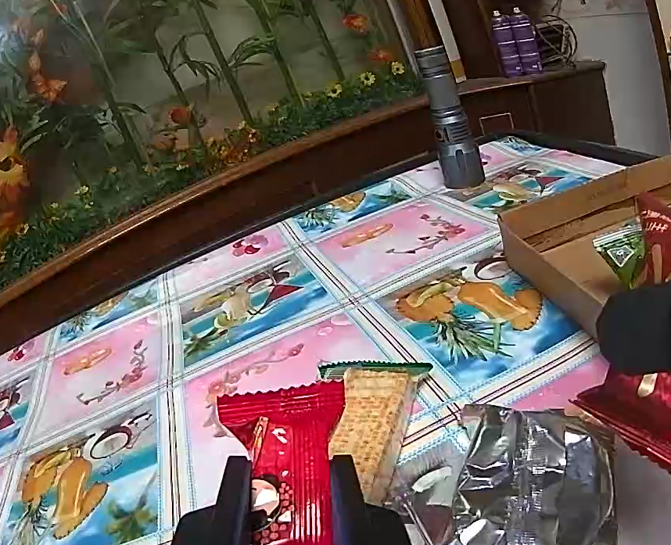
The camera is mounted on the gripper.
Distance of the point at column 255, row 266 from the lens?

478 millimetres

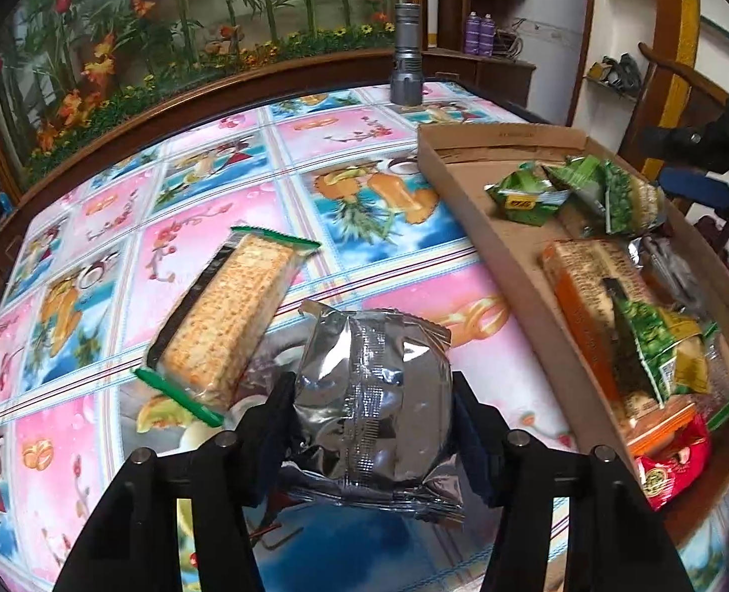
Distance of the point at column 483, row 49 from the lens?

955 millimetres

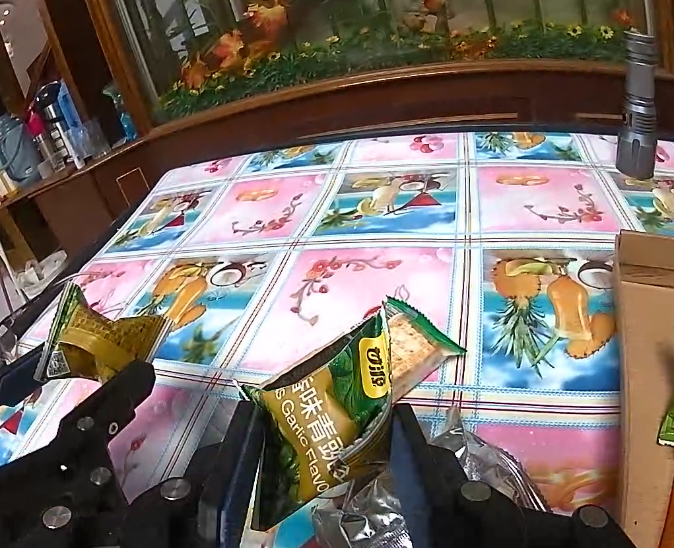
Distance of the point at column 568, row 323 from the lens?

215 millimetres

